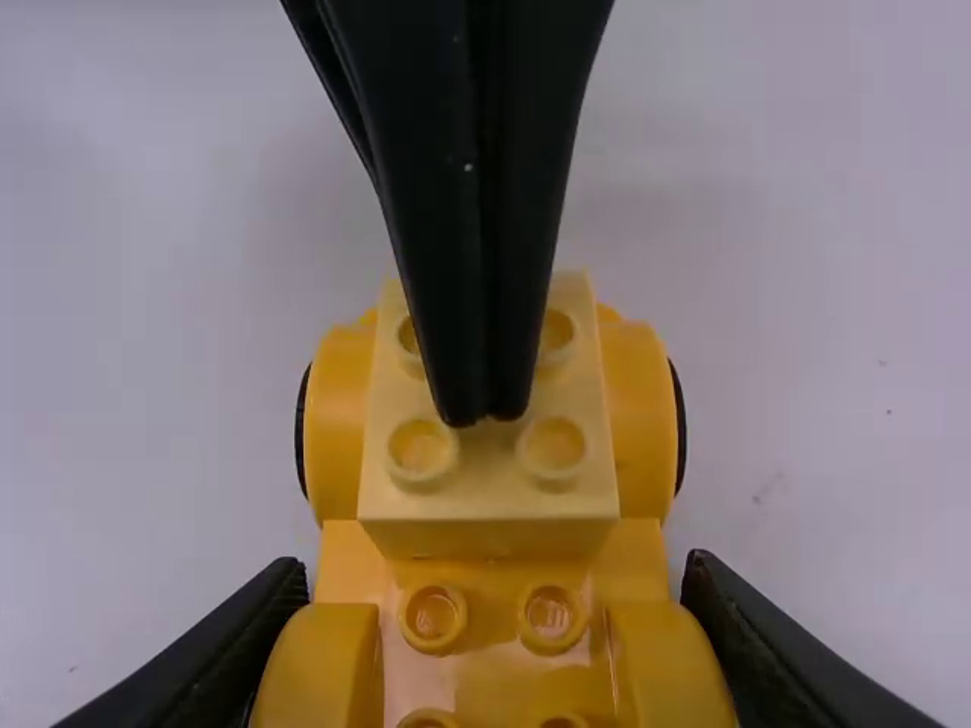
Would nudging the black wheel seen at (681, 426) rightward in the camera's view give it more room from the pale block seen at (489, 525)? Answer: yes
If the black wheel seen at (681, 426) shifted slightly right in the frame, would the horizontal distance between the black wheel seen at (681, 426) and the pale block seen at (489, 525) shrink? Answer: no
